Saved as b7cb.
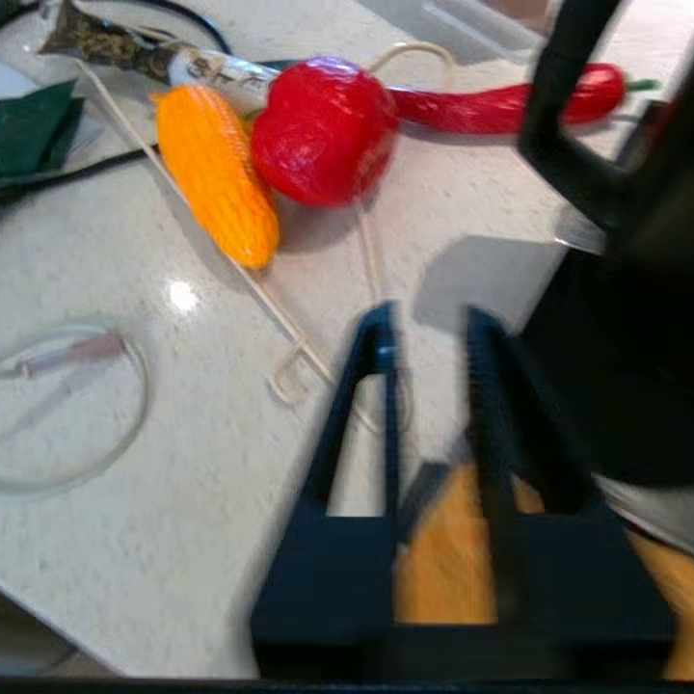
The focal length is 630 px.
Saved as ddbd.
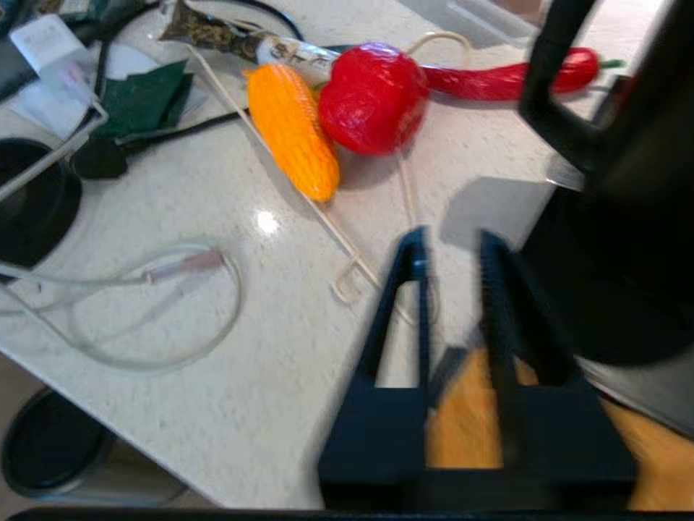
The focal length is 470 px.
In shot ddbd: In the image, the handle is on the right.
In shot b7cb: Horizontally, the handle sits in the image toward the right.
